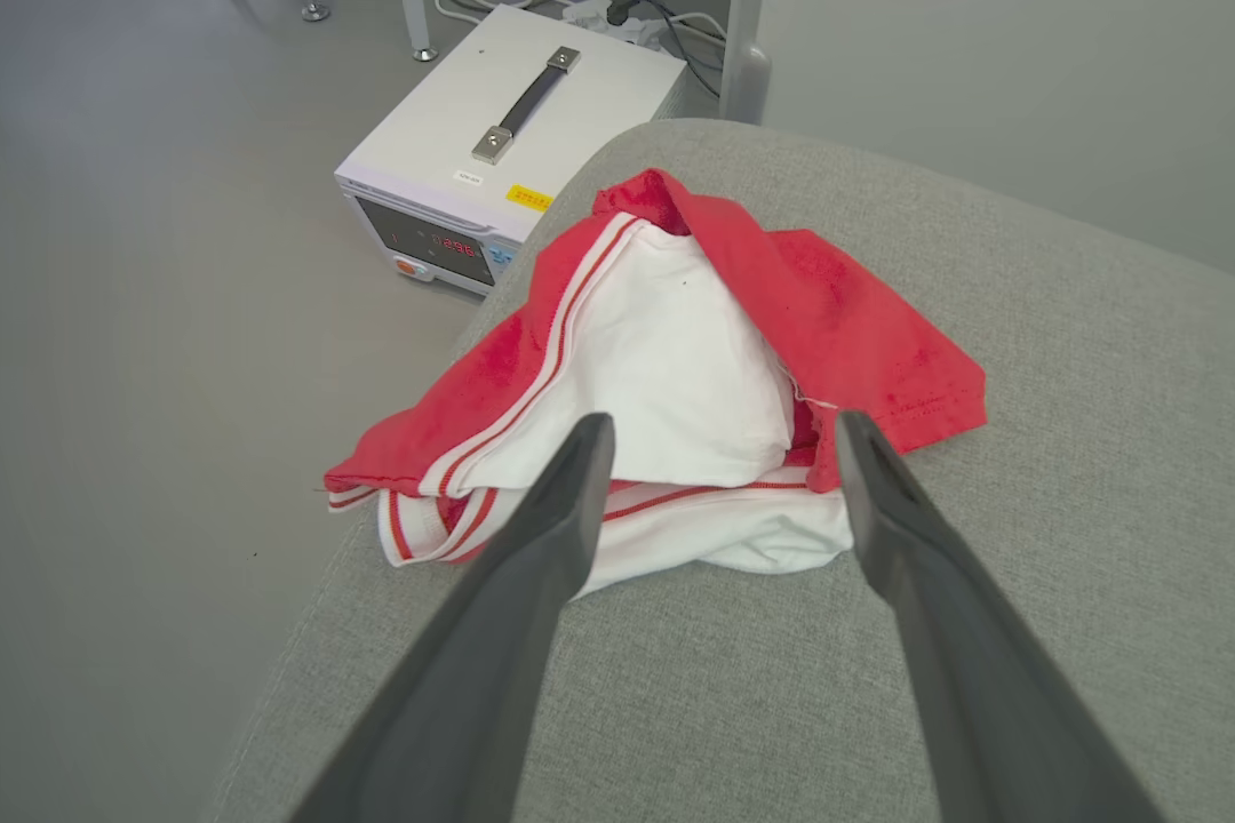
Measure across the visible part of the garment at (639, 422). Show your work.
Actual size ~ 16.5 cm
Edges: (521, 307), (791, 569)
Size in the image = sqrt((791 - 521)**2 + (569 - 307)**2) = 376 px
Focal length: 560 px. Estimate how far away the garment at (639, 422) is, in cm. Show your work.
Distance from the camera = focal length * actual size / size in the image = 560 * 16.5 / 376 = 24.6 cm
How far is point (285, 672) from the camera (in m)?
0.225
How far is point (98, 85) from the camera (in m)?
0.865
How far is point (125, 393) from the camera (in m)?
0.652
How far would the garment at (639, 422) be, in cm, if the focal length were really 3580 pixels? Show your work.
Distance from the camera = focal length * actual size / size in the image = 3580 * 16.5 / 376 = 157.1 cm
